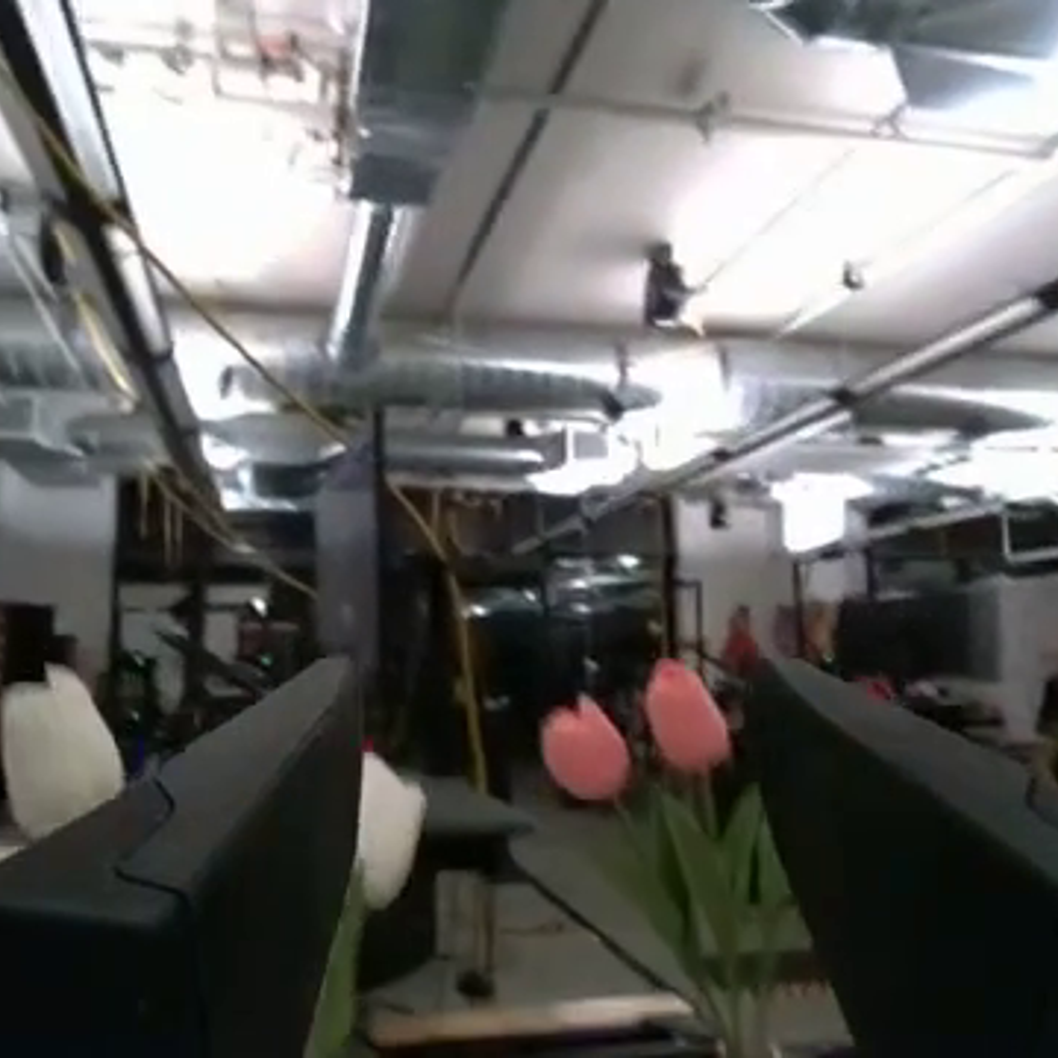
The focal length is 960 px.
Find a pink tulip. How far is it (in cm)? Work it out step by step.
Pixel: (580, 745)
Endpoints: (557, 713), (615, 799)
Span in pixels = √((615 - 557)² + (799 - 713)²) = 104 px
True span ≈ 4.8 cm
Depth = focal length × true span / span in pixels = 960 × 4.8 / 104 = 44.3 cm
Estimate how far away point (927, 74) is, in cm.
261.9
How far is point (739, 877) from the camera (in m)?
0.460
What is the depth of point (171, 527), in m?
5.543
